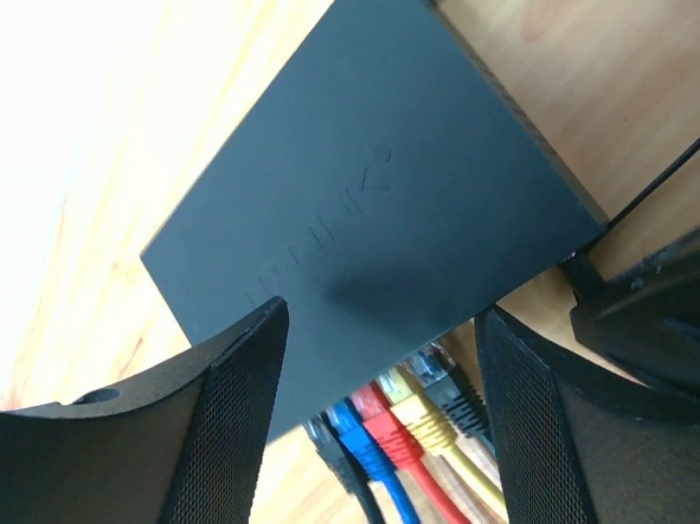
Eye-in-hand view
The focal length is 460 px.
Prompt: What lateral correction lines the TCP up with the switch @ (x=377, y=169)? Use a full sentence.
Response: For the fingers to line up with the switch @ (x=377, y=169), the hand should shift 1 millimeter left.

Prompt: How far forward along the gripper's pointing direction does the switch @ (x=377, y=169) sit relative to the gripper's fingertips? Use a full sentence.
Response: The switch @ (x=377, y=169) lies ahead of the gripper tips, along the gripper axis, by 25 millimeters.

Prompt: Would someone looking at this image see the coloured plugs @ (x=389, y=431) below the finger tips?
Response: Yes.

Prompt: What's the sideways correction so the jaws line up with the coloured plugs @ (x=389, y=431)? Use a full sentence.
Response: The left-right offset of the coloured plugs @ (x=389, y=431) with respect to the end effector is 3 millimeters right.

